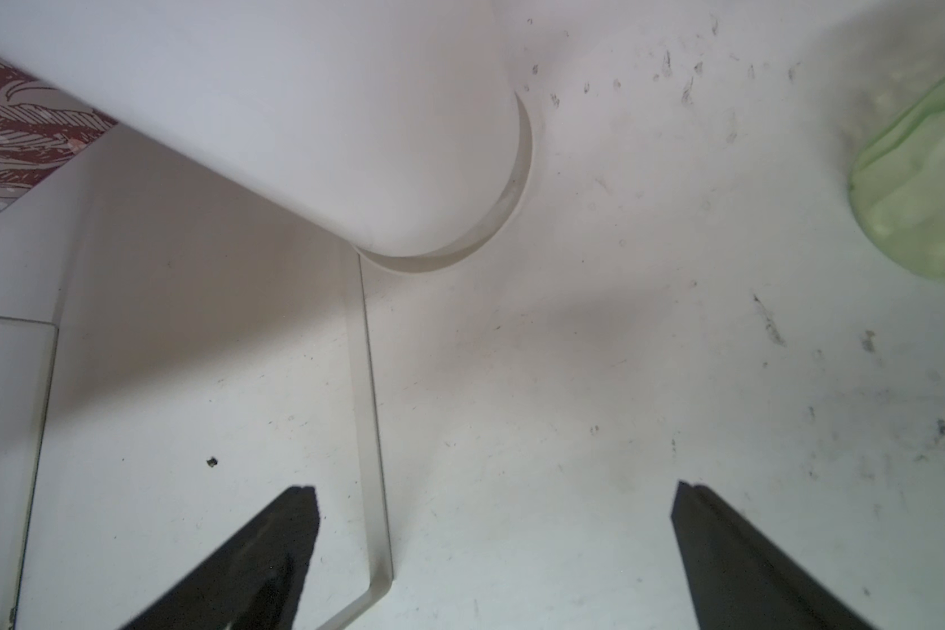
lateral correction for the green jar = right
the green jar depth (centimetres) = 12
